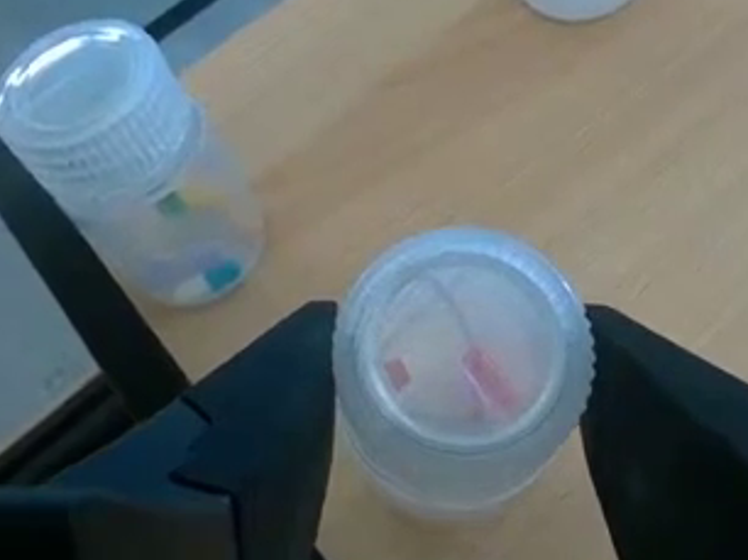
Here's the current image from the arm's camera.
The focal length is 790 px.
A ruler laid along the small whitish medicine bottle at <101, 123> would read about 66 mm.
Measured across, the small whitish medicine bottle at <101, 123> comes to 32 mm.
From where the picture was taken, the small whitish medicine bottle at <101, 123> is about 139 mm away.
